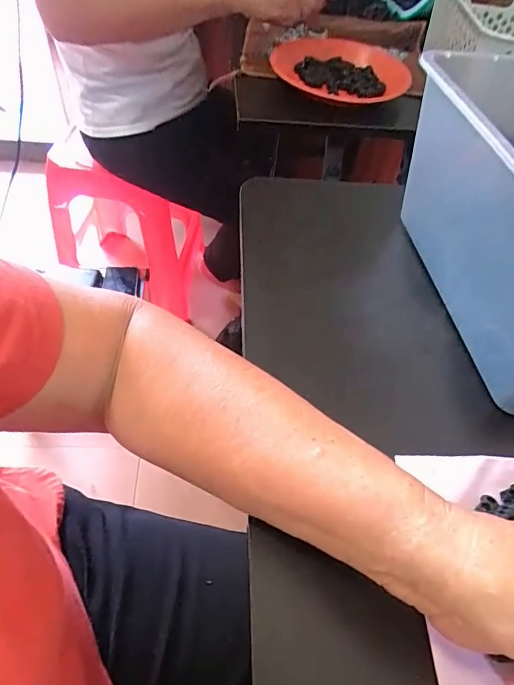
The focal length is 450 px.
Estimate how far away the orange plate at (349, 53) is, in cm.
65.8
